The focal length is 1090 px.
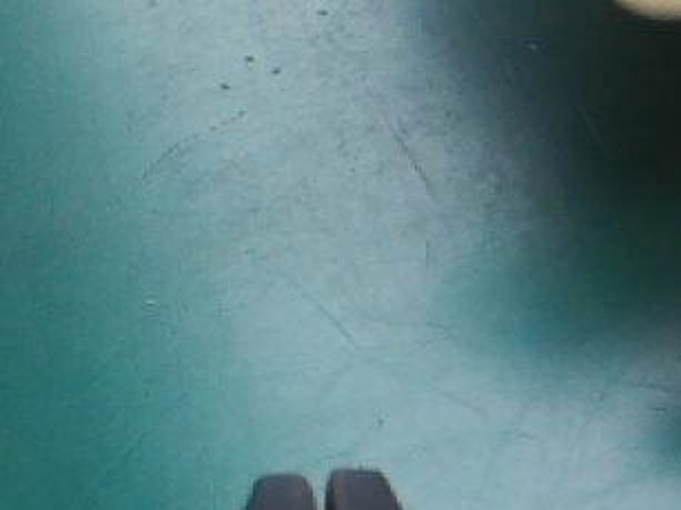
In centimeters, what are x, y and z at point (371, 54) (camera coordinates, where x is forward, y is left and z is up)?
(35.0, -1.0, 6.4)

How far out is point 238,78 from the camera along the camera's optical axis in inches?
13.72

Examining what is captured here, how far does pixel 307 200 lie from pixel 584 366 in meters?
0.09

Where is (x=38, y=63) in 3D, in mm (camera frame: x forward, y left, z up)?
(359, 99, 63)

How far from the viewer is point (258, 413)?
11.14 inches

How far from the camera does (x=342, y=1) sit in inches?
14.35

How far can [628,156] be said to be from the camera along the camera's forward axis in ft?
1.05

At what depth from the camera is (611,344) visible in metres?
0.29

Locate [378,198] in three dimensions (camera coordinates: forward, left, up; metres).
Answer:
(0.318, -0.011, 0.016)

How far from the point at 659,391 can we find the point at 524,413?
0.03 m

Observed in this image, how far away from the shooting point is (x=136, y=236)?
1.040ft

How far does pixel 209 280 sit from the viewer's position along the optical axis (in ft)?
1.00

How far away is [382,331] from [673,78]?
122 millimetres

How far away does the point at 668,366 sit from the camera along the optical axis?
28.1 cm

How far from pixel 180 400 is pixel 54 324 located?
45mm

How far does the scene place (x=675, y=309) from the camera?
29.1cm

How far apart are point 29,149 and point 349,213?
10.3 centimetres

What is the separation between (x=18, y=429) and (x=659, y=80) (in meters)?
0.21
